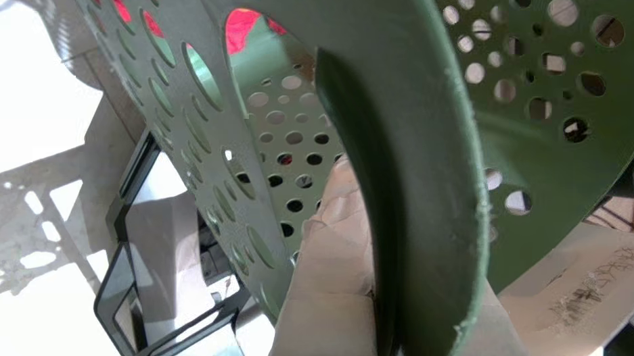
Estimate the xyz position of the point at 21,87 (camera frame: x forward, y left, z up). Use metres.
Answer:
(0.678, 0.446, 0.137)

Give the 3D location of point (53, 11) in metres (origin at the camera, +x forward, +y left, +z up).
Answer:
(0.683, 0.398, 0.253)

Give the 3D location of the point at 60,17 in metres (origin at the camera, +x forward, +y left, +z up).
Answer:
(0.687, 0.391, 0.246)

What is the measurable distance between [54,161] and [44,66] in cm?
14.8

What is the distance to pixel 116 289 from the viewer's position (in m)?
0.571

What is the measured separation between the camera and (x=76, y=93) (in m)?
0.715

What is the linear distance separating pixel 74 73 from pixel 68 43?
0.151 ft

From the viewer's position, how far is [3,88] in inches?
26.29

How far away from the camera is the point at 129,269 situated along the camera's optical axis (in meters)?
0.569

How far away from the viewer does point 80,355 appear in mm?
786

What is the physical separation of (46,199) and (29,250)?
3.43 inches

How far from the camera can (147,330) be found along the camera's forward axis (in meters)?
0.601

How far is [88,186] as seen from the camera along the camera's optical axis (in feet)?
2.446

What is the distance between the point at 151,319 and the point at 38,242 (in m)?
0.273

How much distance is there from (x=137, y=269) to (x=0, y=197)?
293 mm

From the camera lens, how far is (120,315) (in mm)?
584

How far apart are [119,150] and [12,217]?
0.189m

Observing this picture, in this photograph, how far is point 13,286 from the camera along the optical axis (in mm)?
713
